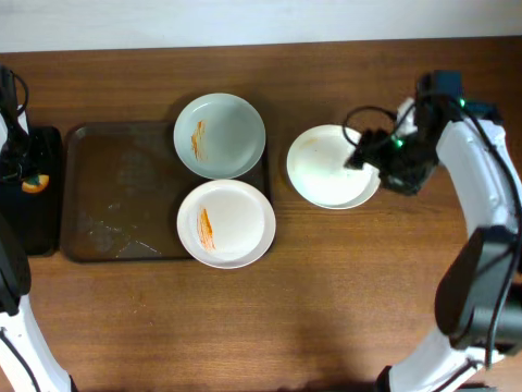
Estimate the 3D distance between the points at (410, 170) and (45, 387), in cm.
59.5
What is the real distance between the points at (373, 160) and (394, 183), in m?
0.057
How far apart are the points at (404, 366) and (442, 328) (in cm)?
16.8
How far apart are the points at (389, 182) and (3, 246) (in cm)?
57.8
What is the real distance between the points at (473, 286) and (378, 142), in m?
0.353
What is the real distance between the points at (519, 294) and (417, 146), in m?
0.274
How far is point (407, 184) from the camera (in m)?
0.779
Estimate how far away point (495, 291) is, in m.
0.470
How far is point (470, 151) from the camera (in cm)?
55.6
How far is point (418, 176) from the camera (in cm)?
78.7
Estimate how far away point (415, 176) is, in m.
0.786
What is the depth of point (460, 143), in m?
0.571
